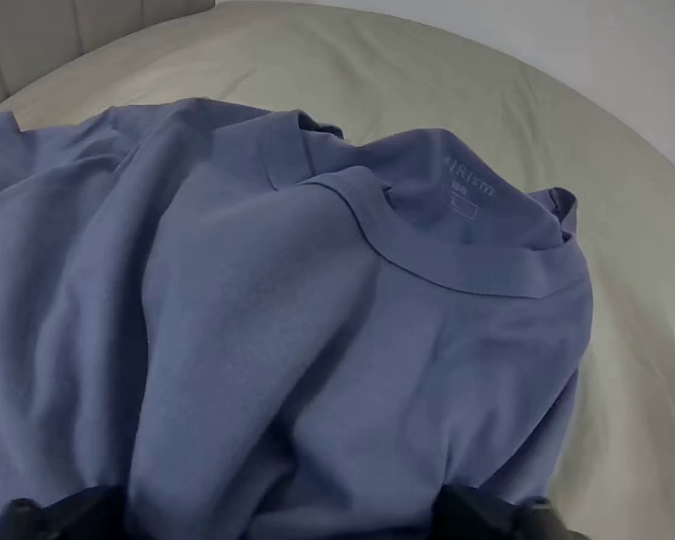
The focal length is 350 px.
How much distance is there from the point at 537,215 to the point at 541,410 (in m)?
0.08

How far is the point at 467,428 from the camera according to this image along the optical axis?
0.09 m

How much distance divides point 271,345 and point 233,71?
9.61 inches

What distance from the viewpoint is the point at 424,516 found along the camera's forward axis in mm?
76

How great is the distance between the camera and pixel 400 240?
127mm

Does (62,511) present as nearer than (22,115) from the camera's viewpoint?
Yes

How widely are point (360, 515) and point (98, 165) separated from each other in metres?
0.17

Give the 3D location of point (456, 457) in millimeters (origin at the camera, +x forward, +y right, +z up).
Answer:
(86, 36, -51)

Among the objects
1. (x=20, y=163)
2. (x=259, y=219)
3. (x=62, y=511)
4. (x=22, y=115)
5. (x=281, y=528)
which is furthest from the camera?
(x=22, y=115)

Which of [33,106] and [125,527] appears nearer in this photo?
[125,527]

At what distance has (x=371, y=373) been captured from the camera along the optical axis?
9.5 centimetres

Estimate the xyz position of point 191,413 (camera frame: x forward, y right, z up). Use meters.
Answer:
(0.069, -0.033, -0.032)

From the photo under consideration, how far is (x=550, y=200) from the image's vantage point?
171 mm

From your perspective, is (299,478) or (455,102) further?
(455,102)

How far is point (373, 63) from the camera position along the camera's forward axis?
275 millimetres

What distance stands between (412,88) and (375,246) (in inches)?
7.16

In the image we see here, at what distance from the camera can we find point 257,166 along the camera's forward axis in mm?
140

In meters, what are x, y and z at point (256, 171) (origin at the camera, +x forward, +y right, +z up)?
(0.139, -0.032, 0.041)

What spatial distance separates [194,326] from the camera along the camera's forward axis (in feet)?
0.26

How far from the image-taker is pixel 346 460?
7.7 cm

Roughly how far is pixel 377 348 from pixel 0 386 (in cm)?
12.5

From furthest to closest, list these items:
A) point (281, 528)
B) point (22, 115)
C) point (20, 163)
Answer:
point (22, 115) > point (20, 163) > point (281, 528)

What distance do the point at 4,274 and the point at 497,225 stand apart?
0.646 ft
